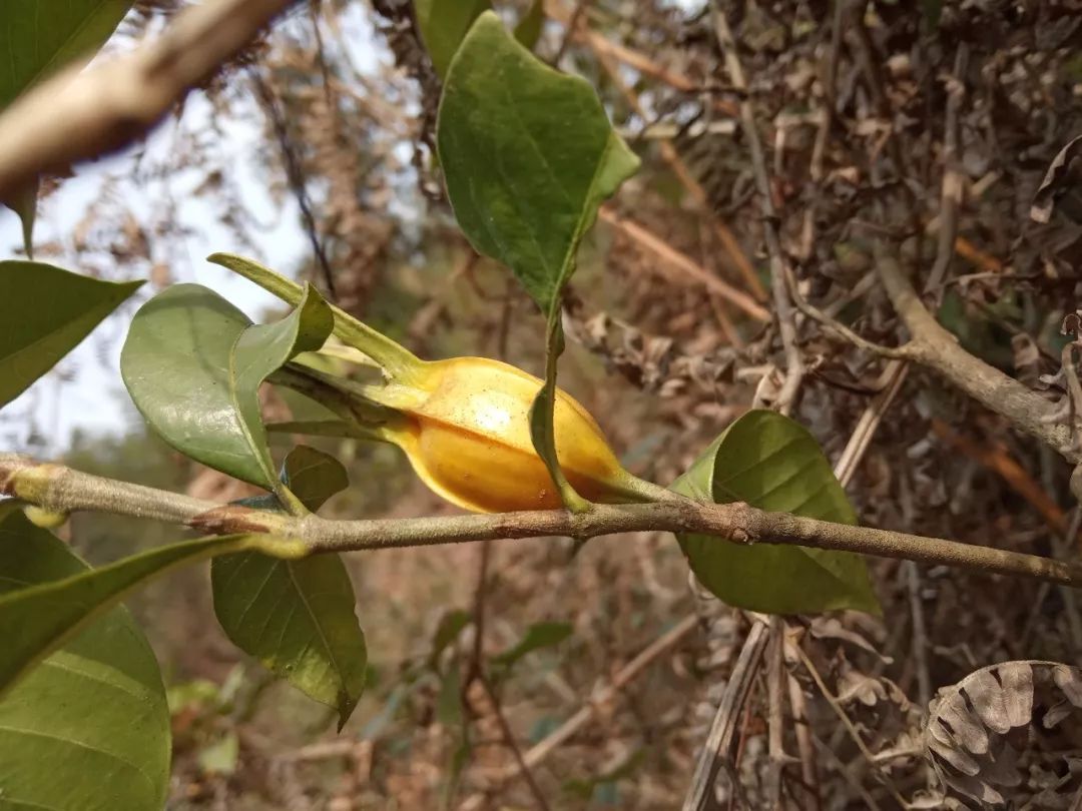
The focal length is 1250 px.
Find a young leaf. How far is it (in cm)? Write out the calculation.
Position in the image: (527, 180)
Edges: (497, 16), (579, 510)
Size in the image = √((579 − 497)² + (510 − 16)²) = 501 px
Real size ≈ 4.9 cm
Depth = focal length × real size / size in the image = 1250 × 4.9 / 501 = 12.2 cm
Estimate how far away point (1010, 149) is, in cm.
19.8
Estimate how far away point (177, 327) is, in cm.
15.2
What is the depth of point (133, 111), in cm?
8.9
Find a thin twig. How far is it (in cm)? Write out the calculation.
Position in the image: (769, 223)
Edges: (717, 2), (792, 408)
Size in the image = √((792 − 717)² + (408 − 2)²) = 413 px
Real size ≈ 6.6 cm
Depth = focal length × real size / size in the image = 1250 × 6.6 / 413 = 20.0 cm
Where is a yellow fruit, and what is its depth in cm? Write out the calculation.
Position in the image: (497, 441)
Edges: (374, 394), (633, 486)
Size in the image = √((633 − 374)² + (486 − 394)²) = 275 px
Real size ≈ 3.1 cm
Depth = focal length × real size / size in the image = 1250 × 3.1 / 275 = 14.1 cm
